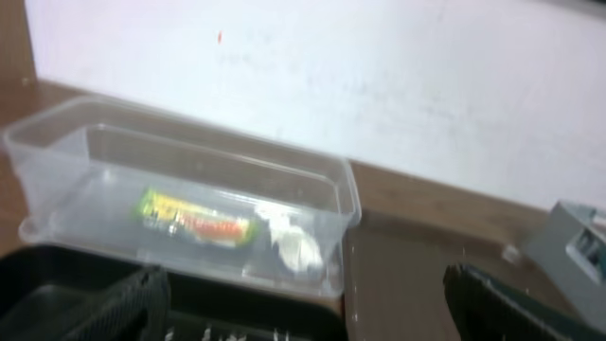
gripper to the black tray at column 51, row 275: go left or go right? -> left
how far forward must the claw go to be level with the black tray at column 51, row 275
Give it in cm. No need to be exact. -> 12 centimetres
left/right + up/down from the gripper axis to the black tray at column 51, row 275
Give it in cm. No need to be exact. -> 21 centimetres left, then 12 centimetres down
